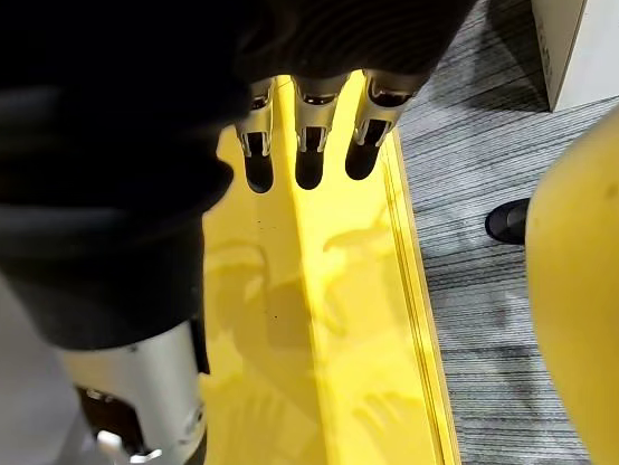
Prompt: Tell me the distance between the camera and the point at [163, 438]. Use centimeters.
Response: 6.9 centimeters

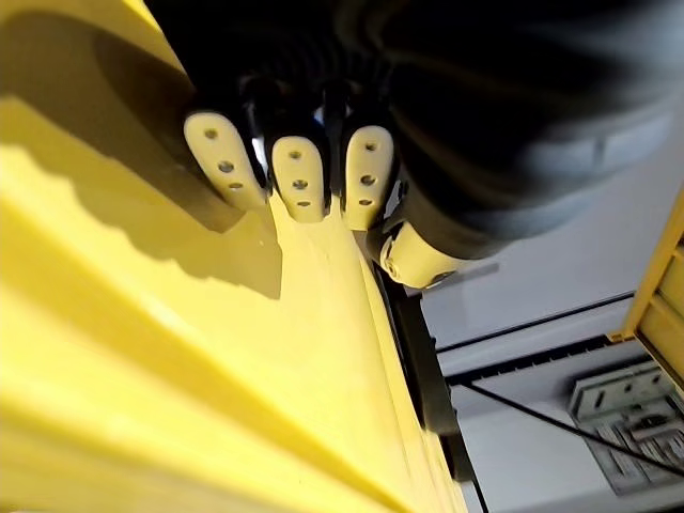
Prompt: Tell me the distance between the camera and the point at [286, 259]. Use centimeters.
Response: 13.7 centimeters

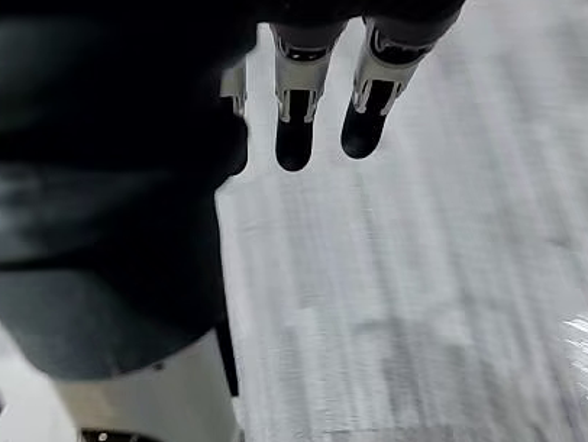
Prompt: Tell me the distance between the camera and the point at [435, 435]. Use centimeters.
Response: 54.5 centimeters

